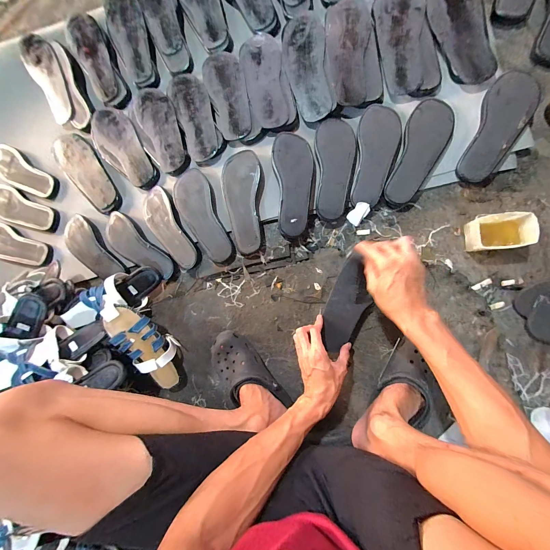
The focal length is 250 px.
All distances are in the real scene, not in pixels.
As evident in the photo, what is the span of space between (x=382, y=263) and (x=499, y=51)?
22.54 inches

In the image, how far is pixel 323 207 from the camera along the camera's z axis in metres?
0.552

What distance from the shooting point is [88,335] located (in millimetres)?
571

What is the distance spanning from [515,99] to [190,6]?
774mm

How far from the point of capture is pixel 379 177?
537 mm

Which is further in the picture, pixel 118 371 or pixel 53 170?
pixel 53 170

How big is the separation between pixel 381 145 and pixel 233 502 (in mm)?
672

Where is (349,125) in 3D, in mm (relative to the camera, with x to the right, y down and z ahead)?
(170, -342, 564)

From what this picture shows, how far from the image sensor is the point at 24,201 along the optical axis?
0.700 metres

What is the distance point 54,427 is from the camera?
31.3cm

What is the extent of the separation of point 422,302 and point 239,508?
384 mm

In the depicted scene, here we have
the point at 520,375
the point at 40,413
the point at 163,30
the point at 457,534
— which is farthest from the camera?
the point at 163,30

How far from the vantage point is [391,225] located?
0.559 metres

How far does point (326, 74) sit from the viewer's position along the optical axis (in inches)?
21.73

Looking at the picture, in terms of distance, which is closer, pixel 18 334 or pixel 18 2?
pixel 18 334

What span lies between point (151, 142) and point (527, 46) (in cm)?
86.6

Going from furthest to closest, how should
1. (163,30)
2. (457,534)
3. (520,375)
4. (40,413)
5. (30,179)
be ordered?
1. (30,179)
2. (163,30)
3. (520,375)
4. (40,413)
5. (457,534)

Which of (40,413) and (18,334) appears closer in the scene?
(40,413)

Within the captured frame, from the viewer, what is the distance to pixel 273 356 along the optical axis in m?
0.592

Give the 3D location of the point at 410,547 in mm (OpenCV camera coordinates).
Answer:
(114, 229, 208)

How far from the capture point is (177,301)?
24.92 inches

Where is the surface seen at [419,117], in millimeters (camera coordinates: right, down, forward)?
(307, -335, 526)

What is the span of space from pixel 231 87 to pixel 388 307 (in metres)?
0.608
